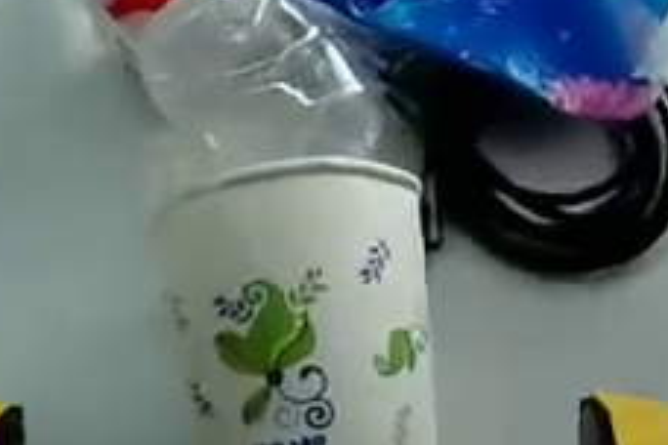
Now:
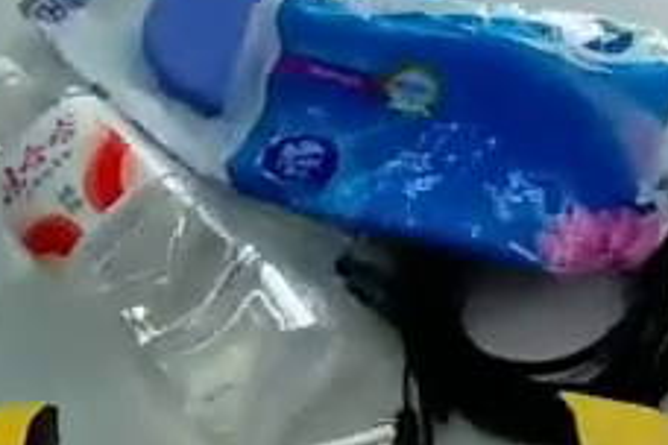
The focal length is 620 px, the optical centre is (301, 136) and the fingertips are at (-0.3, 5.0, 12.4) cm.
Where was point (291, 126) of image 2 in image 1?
out of view
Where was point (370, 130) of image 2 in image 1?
out of view
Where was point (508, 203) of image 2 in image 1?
[529, 53]
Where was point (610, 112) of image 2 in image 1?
[616, 3]
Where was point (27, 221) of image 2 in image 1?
out of view
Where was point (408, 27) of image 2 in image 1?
out of view
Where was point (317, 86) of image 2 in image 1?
out of view
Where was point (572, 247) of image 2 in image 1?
[578, 98]
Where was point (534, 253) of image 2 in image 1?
[548, 93]
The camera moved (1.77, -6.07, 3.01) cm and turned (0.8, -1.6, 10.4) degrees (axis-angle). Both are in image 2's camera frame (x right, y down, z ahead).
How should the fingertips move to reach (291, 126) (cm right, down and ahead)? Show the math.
Match in image 1: out of view, so can't triangulate
Depth ≈ 18.7 cm
Right of the camera = (x - centre x) * depth / focal length = (291 - 301) * 18.7 / 620 = -0.3 cm
Down from the camera = (y - centre y) * depth / focal length = (126 - 136) * 18.7 / 620 = -0.3 cm
Offset = (right, down, depth) - fingertips = (-0.3, -0.3, 18.7) - (-0.3, 5.0, 12.4) = (0.0, -5.3, 6.3) cm
Between the fingers? no
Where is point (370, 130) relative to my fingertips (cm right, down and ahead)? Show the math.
Match in image 1: out of view, so can't triangulate
Depth ≈ 18.6 cm
Right of the camera = (x - centre x) * depth / focal length = (370 - 301) * 18.6 / 620 = 2.1 cm
Down from the camera = (y - centre y) * depth / focal length = (130 - 136) * 18.6 / 620 = -0.2 cm
Offset = (right, down, depth) - fingertips = (2.1, -0.2, 18.6) - (-0.3, 5.0, 12.4) = (2.4, -5.2, 6.2) cm
Between the fingers? no
